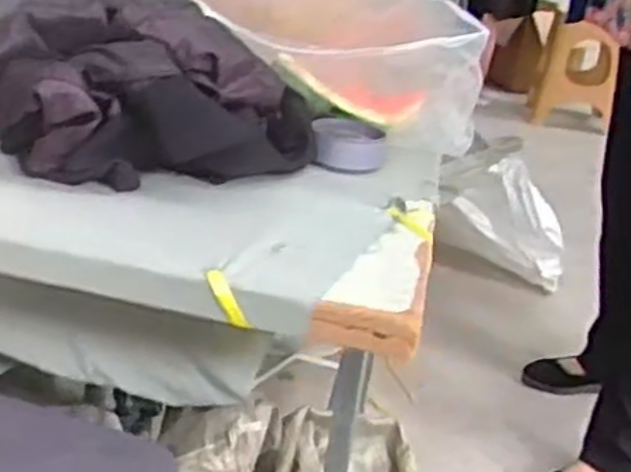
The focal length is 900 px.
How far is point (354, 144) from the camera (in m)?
0.779
